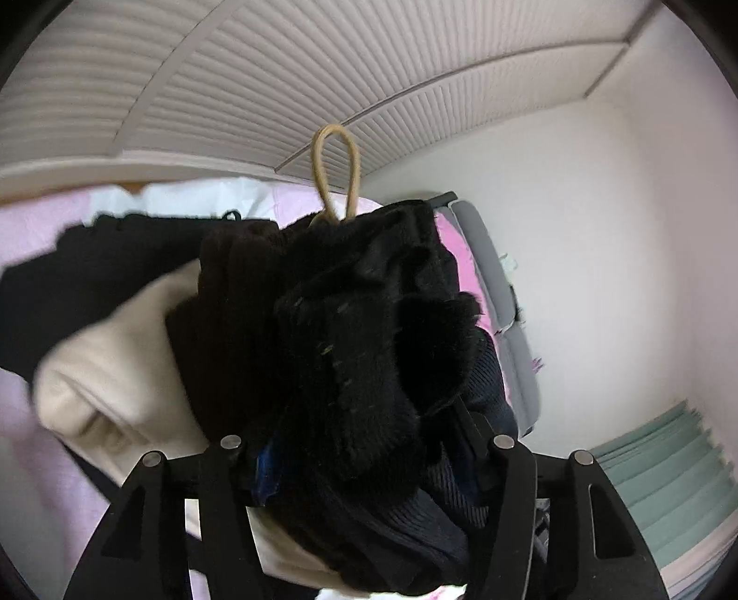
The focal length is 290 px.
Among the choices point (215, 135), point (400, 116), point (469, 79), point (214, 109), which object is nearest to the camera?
point (214, 109)

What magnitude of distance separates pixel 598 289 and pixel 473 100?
163.3 centimetres

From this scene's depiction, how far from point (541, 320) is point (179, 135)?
2.439 metres

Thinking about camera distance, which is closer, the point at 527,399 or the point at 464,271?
the point at 464,271

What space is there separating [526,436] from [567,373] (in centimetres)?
70.3

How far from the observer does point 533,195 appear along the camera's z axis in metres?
1.721

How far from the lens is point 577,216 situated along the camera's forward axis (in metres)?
1.628

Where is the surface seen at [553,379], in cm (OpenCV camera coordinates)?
(154.2, 64.6, 193.8)

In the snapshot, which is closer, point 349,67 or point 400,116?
point 349,67

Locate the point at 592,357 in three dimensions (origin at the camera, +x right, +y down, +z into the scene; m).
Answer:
(1.842, 0.449, 1.779)

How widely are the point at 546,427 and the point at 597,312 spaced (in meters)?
1.112

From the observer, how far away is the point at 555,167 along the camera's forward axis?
1.601 meters

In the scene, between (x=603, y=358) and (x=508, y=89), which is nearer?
(x=508, y=89)

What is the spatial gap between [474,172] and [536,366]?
1.588 metres

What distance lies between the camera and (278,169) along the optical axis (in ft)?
4.567

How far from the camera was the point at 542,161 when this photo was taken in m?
1.627

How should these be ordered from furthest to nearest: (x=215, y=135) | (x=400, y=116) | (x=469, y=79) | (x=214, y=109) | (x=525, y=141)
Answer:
(x=525, y=141) > (x=400, y=116) > (x=469, y=79) > (x=215, y=135) > (x=214, y=109)

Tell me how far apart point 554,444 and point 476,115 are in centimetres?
280.6

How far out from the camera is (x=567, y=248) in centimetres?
171.6

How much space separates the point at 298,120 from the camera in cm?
100.6

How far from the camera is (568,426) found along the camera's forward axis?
1929mm

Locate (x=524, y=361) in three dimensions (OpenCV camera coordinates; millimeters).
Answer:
(1170, 451, 1875)

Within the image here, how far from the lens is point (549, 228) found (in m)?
1.739
